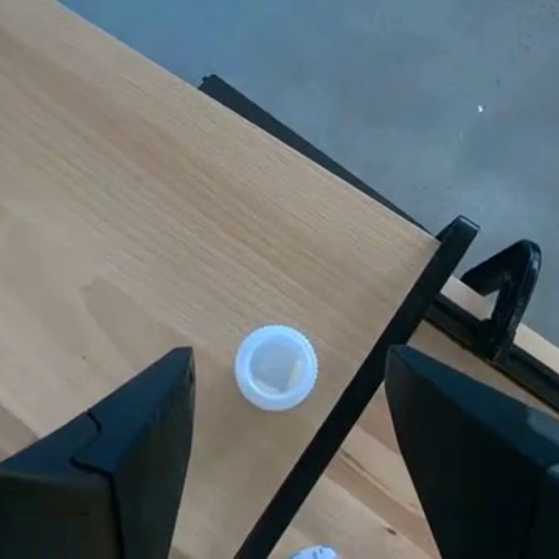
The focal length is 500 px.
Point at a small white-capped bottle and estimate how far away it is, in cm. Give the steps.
Location: (275, 368)
Edges: (276, 325), (276, 410)
Apparent span = 410 − 325 = 85 px
Physical span ≈ 3.3 cm
Distance from the camera = focal length × physical span / apparent span = 500 × 3.3 / 85 = 19.4 cm
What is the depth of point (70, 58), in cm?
29.5
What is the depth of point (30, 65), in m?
0.294
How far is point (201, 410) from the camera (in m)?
0.245
